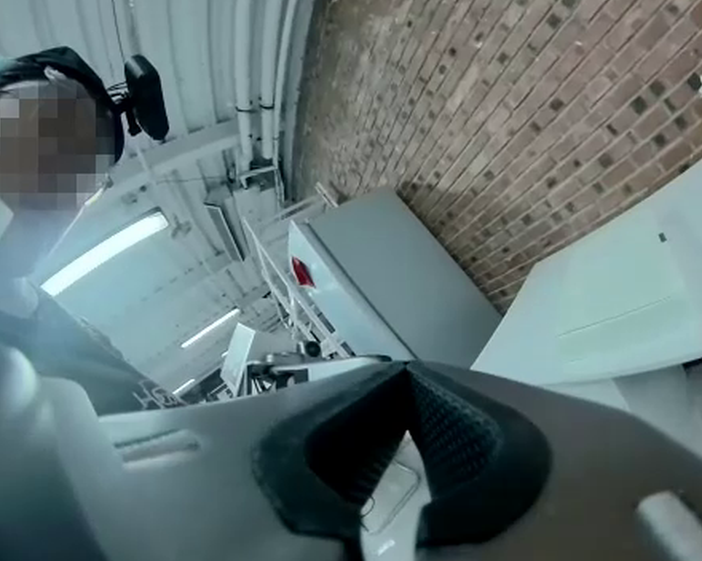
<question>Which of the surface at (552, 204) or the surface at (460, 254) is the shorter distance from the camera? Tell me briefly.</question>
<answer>Pretty sure it's the surface at (552, 204).</answer>
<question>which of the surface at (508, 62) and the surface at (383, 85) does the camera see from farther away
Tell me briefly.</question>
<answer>The farther one is the surface at (383, 85).</answer>
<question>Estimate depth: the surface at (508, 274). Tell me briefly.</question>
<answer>I'd estimate 974 millimetres.</answer>
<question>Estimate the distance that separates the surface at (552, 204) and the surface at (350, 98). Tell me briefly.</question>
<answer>About 1156 millimetres, straight-line.</answer>
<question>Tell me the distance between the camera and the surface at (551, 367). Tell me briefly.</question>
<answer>The camera is 357 millimetres from the surface at (551, 367).</answer>
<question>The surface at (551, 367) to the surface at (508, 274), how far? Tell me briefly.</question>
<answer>About 737 millimetres.</answer>
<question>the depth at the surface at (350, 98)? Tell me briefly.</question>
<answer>I'd say 1117 millimetres.</answer>
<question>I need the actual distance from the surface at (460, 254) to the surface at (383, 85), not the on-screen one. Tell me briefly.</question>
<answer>Roughly 928 millimetres.</answer>
